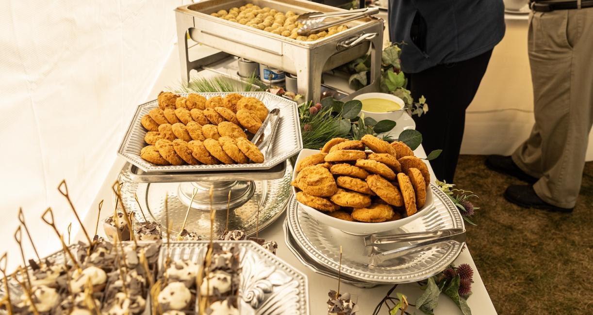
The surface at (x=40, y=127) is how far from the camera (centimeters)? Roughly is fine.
Roughly 138 cm.
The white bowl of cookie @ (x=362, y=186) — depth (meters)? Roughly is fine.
Roughly 1.22 m.
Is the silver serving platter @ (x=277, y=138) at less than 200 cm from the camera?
Yes.
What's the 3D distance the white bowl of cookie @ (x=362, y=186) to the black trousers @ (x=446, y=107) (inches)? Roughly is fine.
Roughly 57 in.
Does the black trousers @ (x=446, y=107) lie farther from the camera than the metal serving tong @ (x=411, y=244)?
Yes.
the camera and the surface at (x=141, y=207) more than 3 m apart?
No.
